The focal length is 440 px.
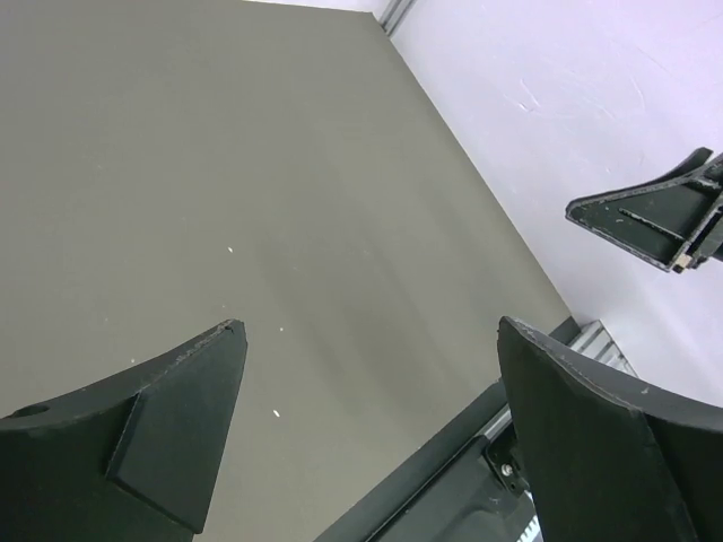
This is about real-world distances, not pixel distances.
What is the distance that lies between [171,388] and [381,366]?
45.1 cm

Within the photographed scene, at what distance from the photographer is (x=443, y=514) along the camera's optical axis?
48.6 cm

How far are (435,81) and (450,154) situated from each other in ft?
0.636

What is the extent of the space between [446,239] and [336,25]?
1.485 ft

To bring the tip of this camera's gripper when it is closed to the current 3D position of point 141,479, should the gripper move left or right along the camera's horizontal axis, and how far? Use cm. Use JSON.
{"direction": "left", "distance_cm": 4.4}

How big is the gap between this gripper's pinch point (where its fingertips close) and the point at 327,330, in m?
0.373

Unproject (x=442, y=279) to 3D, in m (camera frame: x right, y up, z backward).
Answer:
(0.111, -0.011, -0.654)

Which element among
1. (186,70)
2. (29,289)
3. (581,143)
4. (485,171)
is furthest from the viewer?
(485,171)

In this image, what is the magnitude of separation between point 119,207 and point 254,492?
0.316m

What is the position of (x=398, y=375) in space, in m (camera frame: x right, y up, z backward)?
(0.038, -0.127, -0.541)

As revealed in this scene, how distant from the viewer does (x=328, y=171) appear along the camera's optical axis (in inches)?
24.77

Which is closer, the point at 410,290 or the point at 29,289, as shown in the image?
the point at 29,289

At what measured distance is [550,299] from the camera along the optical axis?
0.772 metres

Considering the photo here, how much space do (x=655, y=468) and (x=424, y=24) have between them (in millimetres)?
967

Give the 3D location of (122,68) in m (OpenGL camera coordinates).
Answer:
(-0.296, 0.246, -0.528)

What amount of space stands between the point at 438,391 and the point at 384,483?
5.42 inches

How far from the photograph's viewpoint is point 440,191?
74.3 cm

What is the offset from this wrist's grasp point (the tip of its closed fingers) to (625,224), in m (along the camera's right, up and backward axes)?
(0.190, 0.054, -0.174)

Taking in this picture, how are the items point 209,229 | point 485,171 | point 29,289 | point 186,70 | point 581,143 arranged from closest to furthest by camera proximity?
point 29,289, point 209,229, point 186,70, point 581,143, point 485,171

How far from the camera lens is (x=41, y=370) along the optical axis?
0.361 m

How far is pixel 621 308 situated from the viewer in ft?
2.544

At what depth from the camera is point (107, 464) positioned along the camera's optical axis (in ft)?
0.238

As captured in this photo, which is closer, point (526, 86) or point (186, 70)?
point (186, 70)

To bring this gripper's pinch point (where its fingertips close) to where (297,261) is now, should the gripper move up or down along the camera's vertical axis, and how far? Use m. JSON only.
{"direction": "up", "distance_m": 0.032}

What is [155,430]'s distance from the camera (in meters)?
0.088

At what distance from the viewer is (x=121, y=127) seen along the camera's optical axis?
0.494 meters
